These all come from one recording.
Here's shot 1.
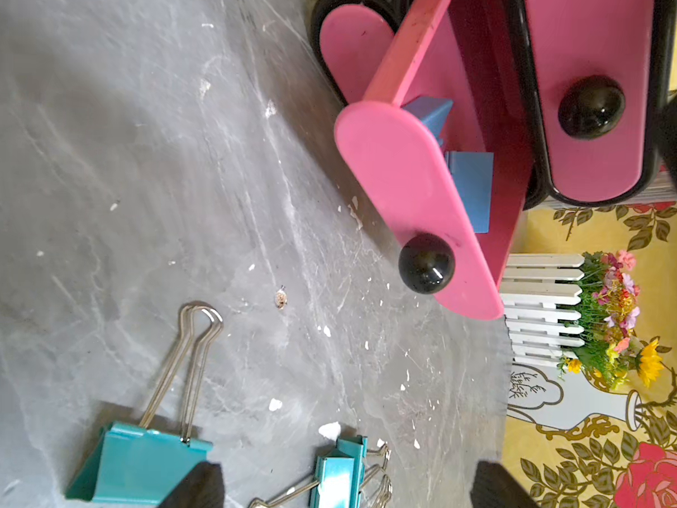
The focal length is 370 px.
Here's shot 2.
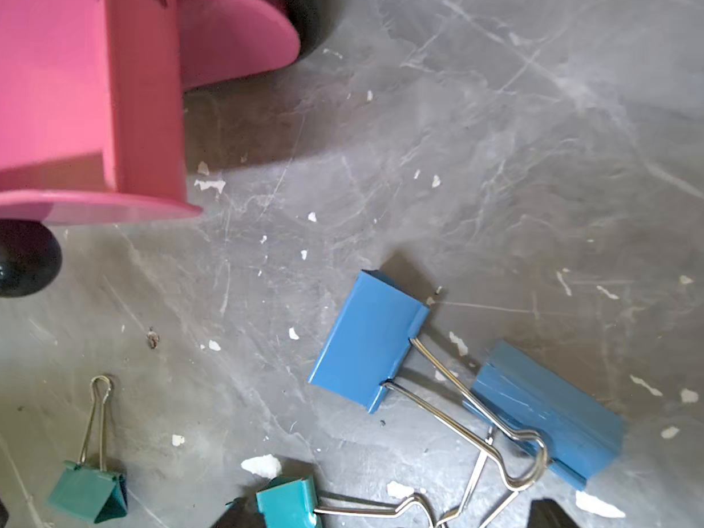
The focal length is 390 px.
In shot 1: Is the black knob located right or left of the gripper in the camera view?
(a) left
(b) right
(b) right
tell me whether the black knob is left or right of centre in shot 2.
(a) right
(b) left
(b) left
